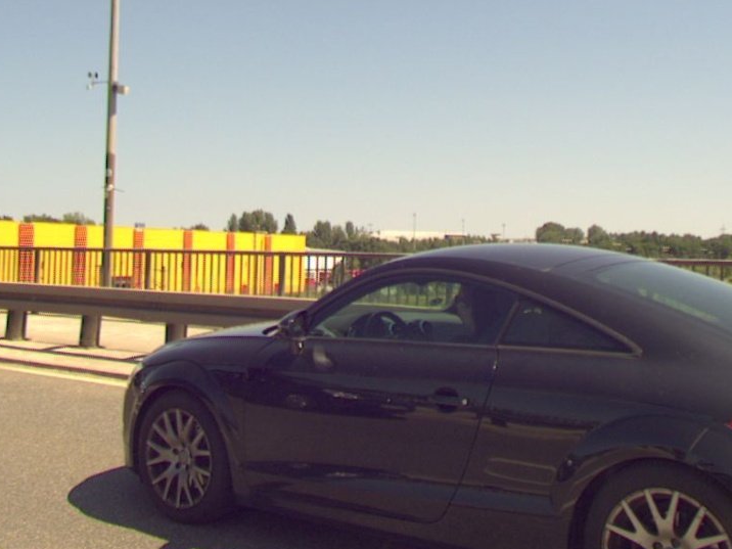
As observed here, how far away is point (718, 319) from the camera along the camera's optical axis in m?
3.56

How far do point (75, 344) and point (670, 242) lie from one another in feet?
28.9

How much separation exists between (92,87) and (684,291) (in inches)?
529

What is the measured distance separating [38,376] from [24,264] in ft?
21.8

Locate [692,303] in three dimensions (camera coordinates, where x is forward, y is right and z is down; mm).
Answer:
(3511, 1112, 89)

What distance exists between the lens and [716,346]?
430cm

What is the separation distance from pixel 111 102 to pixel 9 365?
596 cm

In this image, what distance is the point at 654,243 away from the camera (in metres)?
4.53

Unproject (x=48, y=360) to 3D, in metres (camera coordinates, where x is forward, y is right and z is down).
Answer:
(10.42, -3.24, 0.84)

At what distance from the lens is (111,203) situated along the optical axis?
1529 cm

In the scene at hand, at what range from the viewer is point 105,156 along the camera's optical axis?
15.2 meters

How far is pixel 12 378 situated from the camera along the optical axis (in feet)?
31.8

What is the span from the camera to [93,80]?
15.6m

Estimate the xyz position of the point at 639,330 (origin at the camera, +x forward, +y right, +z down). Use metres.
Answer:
(3.83, 1.02, 0.20)

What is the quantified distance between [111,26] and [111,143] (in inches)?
68.8

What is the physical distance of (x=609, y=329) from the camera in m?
4.07

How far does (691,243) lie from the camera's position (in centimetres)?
426

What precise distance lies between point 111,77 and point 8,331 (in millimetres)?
4195
